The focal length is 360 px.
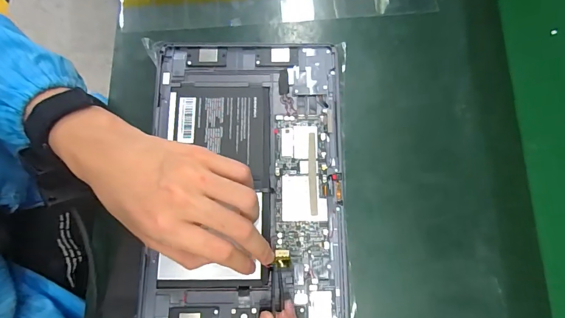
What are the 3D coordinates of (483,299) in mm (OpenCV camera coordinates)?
(170, 119, 295)

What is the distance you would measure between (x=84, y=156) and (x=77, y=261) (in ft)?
0.774

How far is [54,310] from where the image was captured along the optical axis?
40.6cm

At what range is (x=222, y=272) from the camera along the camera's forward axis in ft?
0.966

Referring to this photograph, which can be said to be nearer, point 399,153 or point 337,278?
point 337,278

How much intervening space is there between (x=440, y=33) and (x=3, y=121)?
1.296 feet

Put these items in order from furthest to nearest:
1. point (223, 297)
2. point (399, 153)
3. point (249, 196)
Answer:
point (399, 153) → point (223, 297) → point (249, 196)

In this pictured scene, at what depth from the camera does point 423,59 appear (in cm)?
35.3

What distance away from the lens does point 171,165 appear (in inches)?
9.90

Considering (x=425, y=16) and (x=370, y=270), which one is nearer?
(x=370, y=270)

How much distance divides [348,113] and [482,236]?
0.519ft

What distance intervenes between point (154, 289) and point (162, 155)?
0.114 metres

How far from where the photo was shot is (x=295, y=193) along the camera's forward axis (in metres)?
0.310

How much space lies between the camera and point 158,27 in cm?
37.3

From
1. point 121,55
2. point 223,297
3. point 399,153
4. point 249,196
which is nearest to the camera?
point 249,196

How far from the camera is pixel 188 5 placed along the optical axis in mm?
375

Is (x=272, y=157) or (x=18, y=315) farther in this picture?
(x=18, y=315)

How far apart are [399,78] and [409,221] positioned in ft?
0.445

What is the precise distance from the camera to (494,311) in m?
0.293

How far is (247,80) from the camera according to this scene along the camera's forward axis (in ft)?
1.110

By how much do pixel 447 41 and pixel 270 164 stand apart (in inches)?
8.53

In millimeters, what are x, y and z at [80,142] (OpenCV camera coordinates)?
(-149, -12, 270)

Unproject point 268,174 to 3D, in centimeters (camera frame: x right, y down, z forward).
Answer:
(-1.2, 1.4, 31.5)
